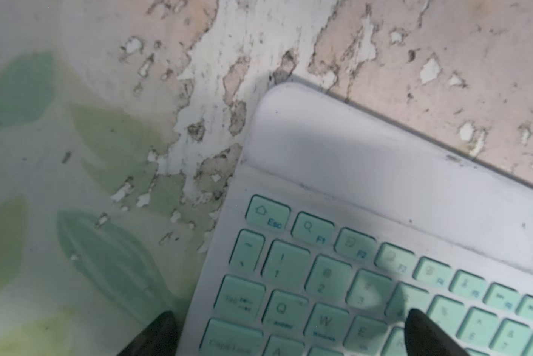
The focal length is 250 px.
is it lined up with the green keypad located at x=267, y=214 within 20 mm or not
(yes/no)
no
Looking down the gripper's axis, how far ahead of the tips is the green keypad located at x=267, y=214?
Roughly 0.6 cm ahead of the tips.
